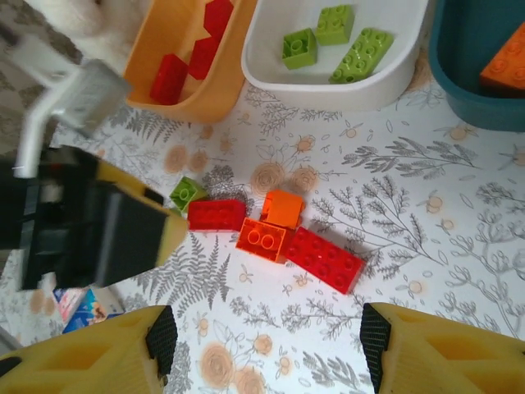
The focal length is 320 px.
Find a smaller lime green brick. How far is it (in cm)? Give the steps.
Pixel: (299, 45)
Opposite edges: (294, 32), (303, 66)
Span in pixels = √((303 - 294)² + (66 - 32)²) = 35 px
Physical span ≈ 3.9 cm
Distance = focal length × physical span / span in pixels = 320 × 3.9 / 35 = 35.7 cm
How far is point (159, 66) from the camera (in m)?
0.44
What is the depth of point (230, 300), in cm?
32.7
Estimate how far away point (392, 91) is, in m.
0.27
